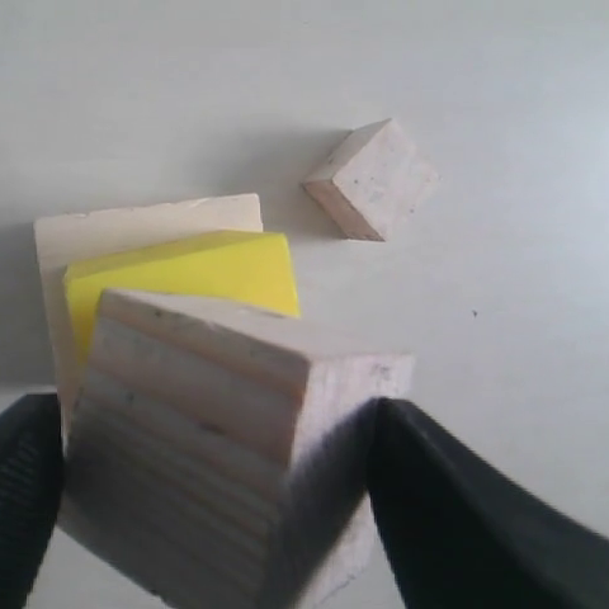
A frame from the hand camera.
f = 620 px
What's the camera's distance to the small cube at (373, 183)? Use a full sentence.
Measured from the camera, the small cube at (373, 183) is 275 millimetres away.
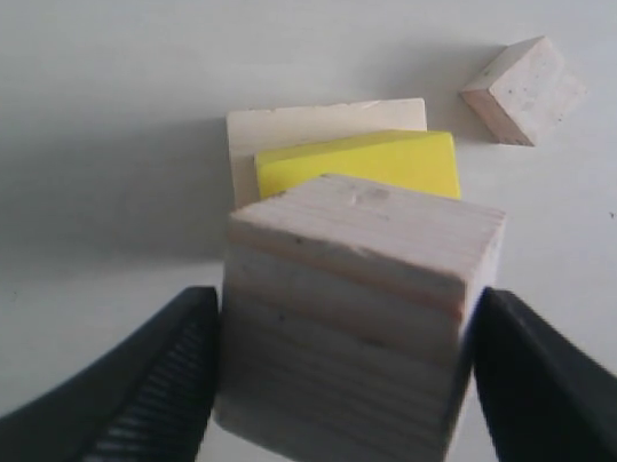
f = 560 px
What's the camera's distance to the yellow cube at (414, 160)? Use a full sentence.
Measured from the camera, the yellow cube at (414, 160) is 169 millimetres away.
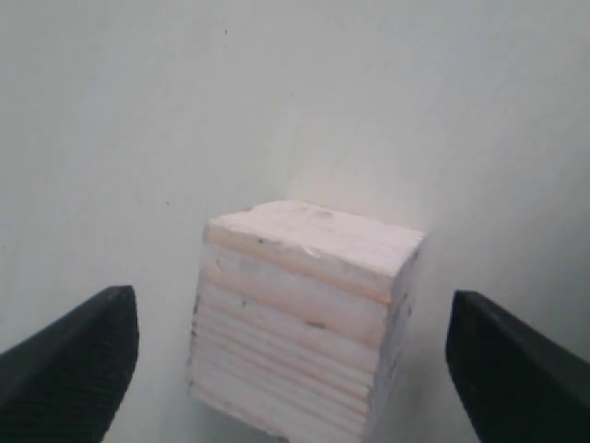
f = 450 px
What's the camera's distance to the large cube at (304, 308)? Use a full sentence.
Measured from the camera, the large cube at (304, 308) is 105 millimetres away.
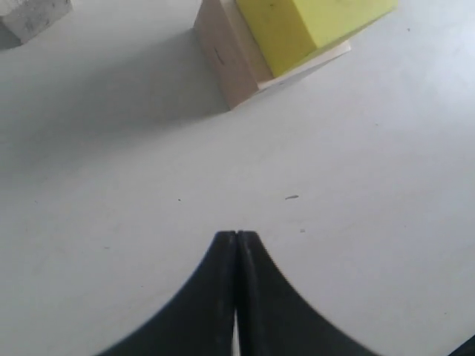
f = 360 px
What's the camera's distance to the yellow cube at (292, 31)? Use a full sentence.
Measured from the camera, the yellow cube at (292, 31) is 202 millimetres away.
